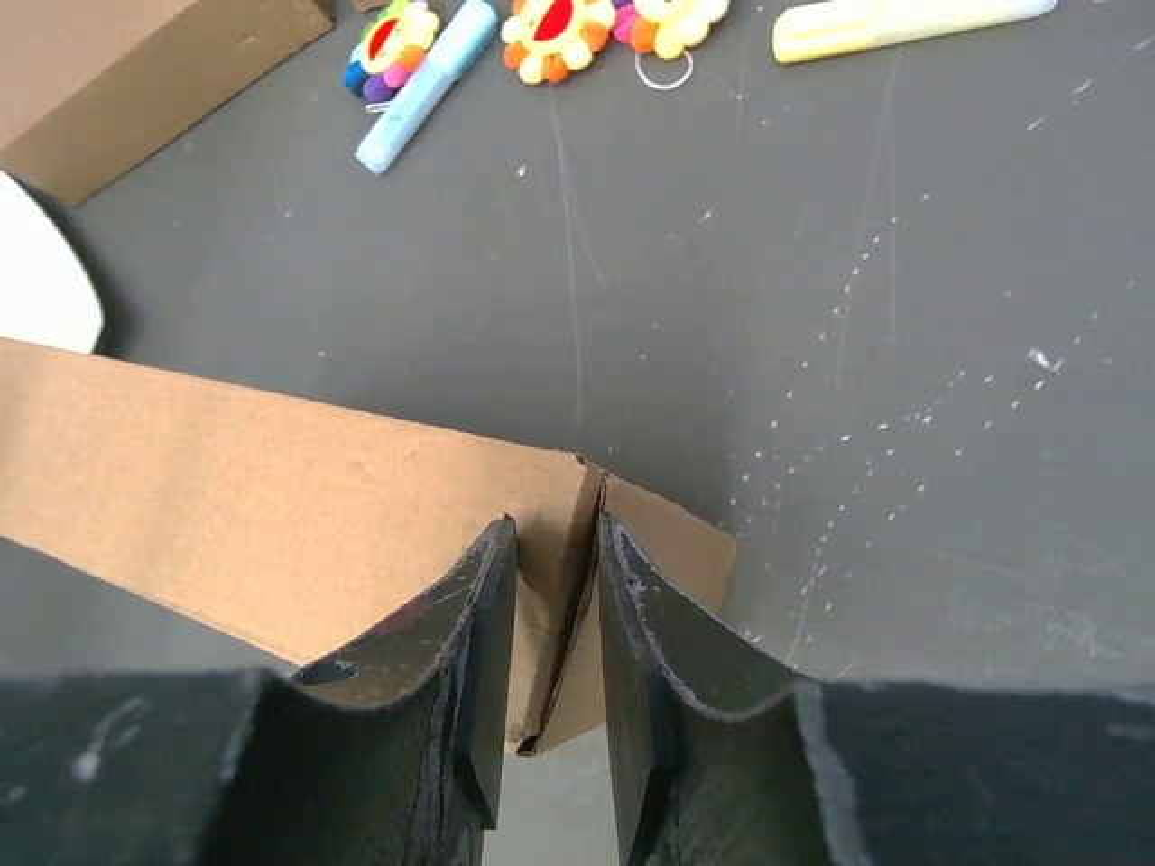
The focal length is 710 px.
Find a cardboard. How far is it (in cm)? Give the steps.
Position in the image: (278, 518)
Opposite edges: (286, 657), (382, 417)
Apparent span = sqrt((382 - 286)^2 + (657 - 417)^2) = 258 px
True span: about 6.0 cm
Distance from the camera = focal length * true span / apparent span = 710 * 6.0 / 258 = 16.5 cm
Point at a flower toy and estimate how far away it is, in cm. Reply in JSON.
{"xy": [551, 36], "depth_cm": 38.6}
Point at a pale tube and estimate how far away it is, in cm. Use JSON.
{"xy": [827, 27], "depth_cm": 33.2}
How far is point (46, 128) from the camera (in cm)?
48.1
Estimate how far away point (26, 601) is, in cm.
47.7
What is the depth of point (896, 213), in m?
0.317
